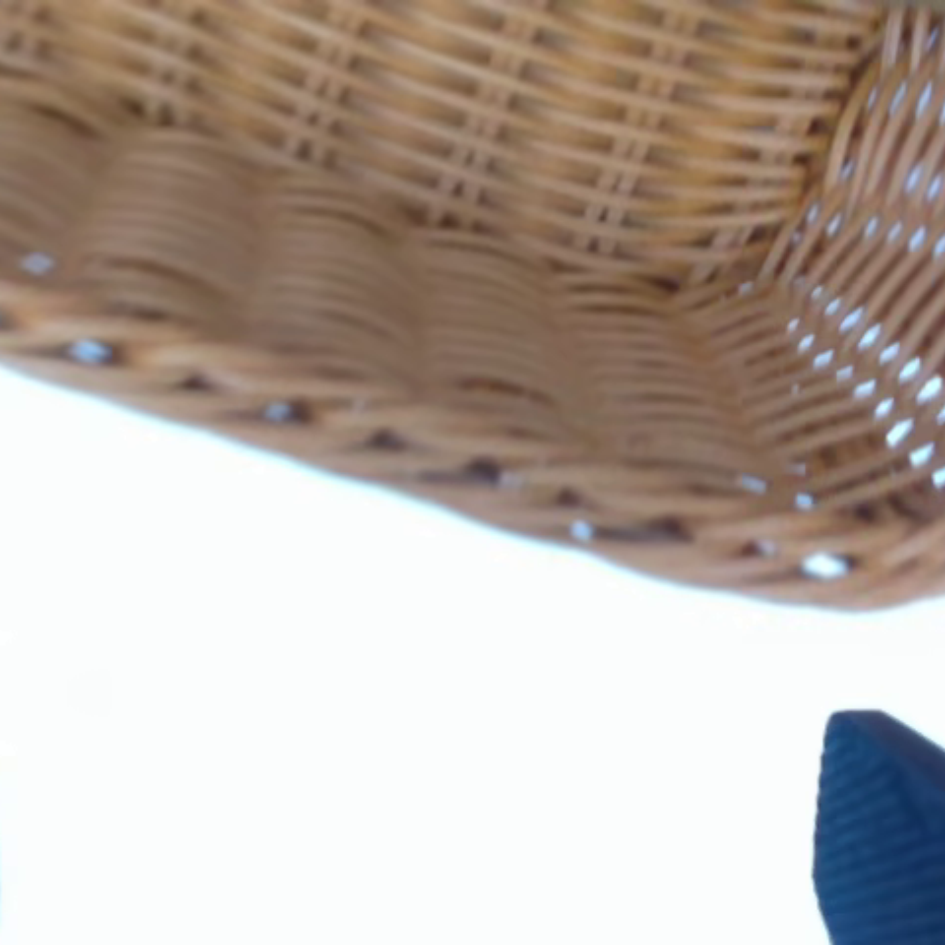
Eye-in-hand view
Q1. What lateral offset do the fingertips have to make up to be aligned with the light orange-tan basket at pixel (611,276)? Answer in mm. Digits only. Use signs: + is left.
A1. -44

Q2. Could you estimate how far the light orange-tan basket is from the camera? Answer in mm. Digits only.
A2. 227

Q3. In this wrist-cam shot, should you move up or down to point straight at the light orange-tan basket?
A3. up

